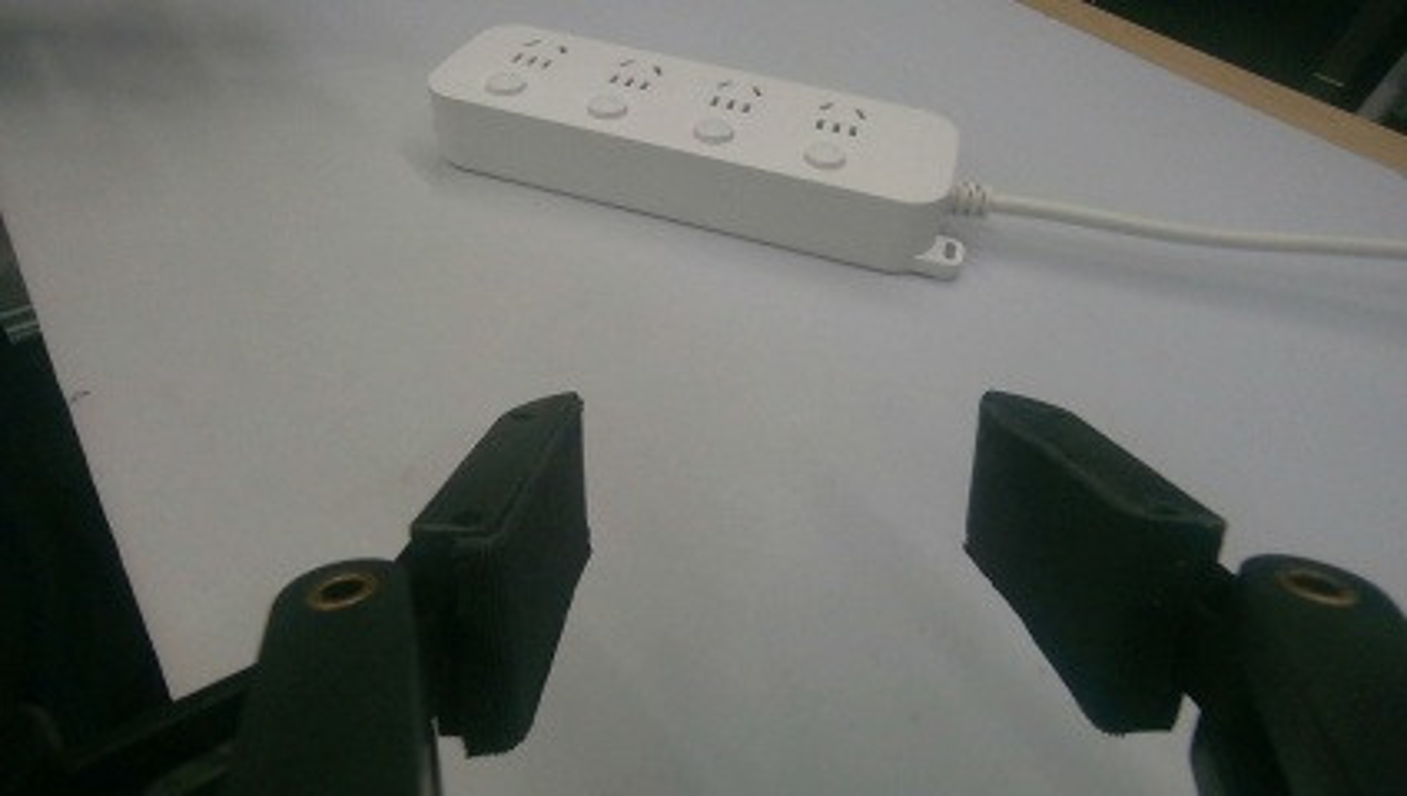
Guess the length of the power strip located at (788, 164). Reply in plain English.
Estimated 0.195 metres.
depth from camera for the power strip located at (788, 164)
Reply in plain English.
I'd estimate 0.253 metres.
